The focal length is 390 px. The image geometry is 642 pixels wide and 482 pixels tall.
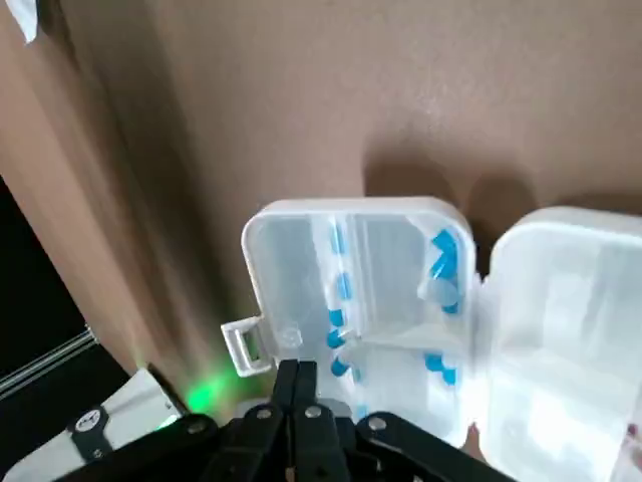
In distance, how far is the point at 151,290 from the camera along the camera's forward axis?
44.5 centimetres

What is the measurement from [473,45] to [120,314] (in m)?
0.704

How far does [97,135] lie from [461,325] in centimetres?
34.0

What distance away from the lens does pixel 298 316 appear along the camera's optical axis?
0.154m

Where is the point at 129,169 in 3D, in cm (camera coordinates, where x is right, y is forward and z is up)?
(-15.8, 31.7, 6.0)

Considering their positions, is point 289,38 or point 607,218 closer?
point 607,218

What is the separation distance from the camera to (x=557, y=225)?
0.293 feet

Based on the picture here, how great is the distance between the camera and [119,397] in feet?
2.105

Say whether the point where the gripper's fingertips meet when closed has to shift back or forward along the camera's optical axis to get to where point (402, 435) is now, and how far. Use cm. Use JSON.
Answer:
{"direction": "back", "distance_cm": 5.9}

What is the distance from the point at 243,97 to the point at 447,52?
101 mm

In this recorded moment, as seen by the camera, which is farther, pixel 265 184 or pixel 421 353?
pixel 265 184

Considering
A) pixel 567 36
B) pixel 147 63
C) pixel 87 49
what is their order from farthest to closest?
pixel 87 49 > pixel 147 63 > pixel 567 36

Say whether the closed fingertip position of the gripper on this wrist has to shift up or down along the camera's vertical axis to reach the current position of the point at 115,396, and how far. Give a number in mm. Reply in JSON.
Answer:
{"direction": "down", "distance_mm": 203}

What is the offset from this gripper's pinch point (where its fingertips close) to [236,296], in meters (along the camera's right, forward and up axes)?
(-0.055, 0.131, 0.015)

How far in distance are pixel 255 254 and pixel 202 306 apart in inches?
9.02

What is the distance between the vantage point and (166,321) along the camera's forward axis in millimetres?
467

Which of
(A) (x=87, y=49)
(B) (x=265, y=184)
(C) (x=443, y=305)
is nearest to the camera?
(C) (x=443, y=305)

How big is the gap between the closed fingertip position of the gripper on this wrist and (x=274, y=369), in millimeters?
148

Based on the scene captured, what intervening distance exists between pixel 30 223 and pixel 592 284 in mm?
1199

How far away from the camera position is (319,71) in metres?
0.141

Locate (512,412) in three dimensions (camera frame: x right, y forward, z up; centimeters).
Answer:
(6.2, 12.6, -5.5)

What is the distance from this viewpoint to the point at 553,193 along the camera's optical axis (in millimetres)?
105

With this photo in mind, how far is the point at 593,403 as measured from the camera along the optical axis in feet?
0.347

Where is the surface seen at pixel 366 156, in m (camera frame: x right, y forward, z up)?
(0.016, 0.144, 0.032)

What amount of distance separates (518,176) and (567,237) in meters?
0.027

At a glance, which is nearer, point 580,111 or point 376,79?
point 580,111

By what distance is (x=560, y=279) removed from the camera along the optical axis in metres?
0.097
